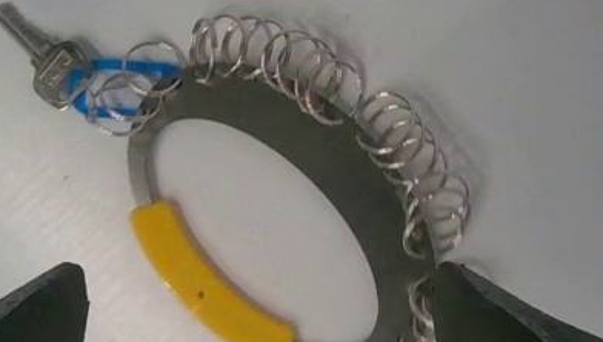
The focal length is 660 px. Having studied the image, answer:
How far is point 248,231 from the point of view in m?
0.248

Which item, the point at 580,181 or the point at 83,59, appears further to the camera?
the point at 83,59

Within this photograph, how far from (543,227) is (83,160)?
0.173 m

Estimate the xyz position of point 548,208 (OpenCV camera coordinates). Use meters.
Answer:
(0.085, 0.013, 0.233)

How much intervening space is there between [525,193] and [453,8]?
6.9 cm

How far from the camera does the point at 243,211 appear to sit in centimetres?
24.8

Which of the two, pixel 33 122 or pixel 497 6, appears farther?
pixel 33 122

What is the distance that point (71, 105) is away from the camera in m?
0.256

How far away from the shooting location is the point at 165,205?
251 mm

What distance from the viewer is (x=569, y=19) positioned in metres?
0.231

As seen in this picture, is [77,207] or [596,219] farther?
[77,207]

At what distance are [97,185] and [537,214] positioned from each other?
0.537 ft

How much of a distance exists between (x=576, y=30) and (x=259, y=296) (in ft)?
0.477

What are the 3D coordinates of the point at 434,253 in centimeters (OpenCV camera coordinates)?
(4.7, 3.0, 23.8)

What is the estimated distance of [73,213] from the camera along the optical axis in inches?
10.17

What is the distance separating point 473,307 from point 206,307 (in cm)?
14.7

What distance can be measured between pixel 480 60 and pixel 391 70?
0.031 metres

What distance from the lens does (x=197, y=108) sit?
0.249m

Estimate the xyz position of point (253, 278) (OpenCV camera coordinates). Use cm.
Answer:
(-1.9, 4.1, 24.8)

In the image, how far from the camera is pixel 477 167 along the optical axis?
0.236 meters

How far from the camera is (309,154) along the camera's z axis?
0.243m
